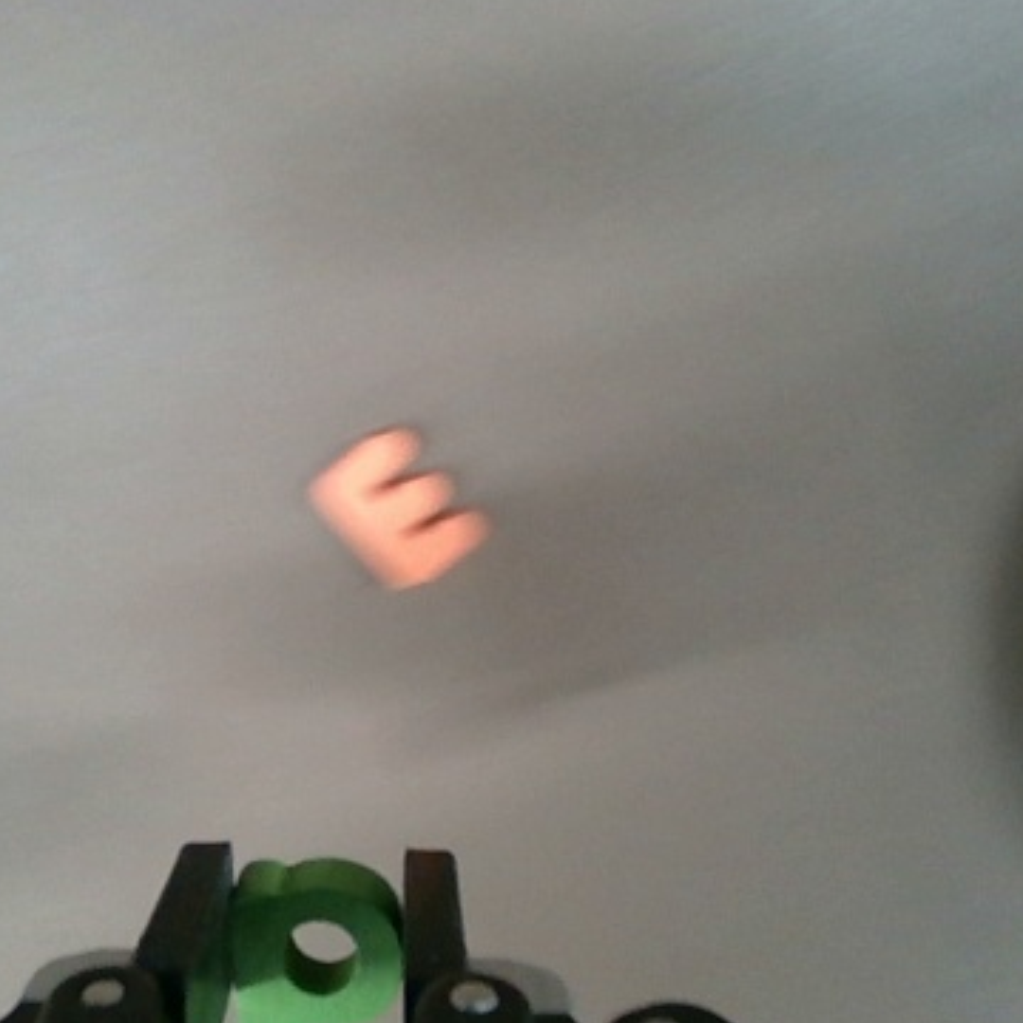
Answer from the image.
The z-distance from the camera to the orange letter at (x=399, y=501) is 23 centimeters.
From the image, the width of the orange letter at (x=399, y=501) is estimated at 3 centimeters.
